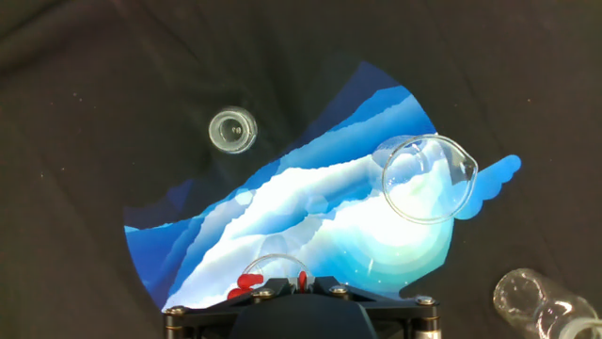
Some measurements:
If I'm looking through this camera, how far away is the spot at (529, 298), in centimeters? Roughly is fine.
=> It's roughly 47 centimeters from the lens.
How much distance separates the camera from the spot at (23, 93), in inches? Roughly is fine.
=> Its depth is about 18 inches.
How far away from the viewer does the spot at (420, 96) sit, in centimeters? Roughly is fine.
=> I'd estimate 47 centimeters.
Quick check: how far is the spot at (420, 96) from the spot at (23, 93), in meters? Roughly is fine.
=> approx 0.42 meters
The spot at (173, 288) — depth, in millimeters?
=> Around 480 millimeters.
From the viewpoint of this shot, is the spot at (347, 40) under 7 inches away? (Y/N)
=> N
